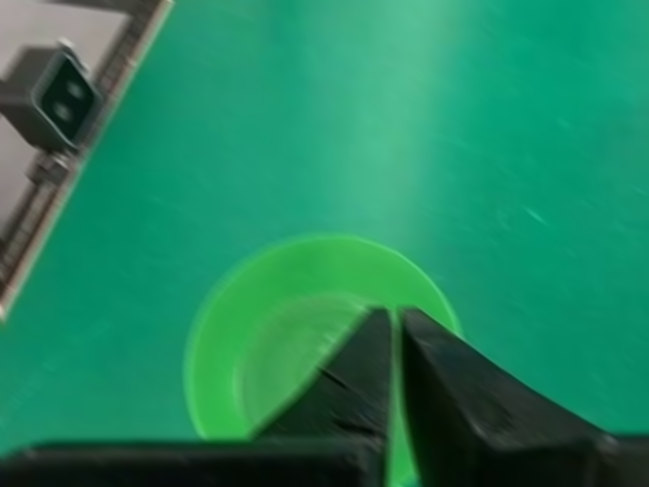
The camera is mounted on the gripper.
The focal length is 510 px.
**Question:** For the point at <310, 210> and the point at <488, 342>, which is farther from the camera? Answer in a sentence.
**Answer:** The point at <310, 210> is more distant.

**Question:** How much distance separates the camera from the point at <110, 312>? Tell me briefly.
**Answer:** 30.0 cm.

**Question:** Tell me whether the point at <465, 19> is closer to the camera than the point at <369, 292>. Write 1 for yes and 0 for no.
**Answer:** 0

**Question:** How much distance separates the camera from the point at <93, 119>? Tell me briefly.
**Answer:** Looks like 36.7 cm.

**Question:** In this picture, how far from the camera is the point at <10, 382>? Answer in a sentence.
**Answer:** The depth is 28.5 cm.

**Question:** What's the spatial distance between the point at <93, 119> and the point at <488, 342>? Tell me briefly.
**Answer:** About 30.4 cm, straight-line.

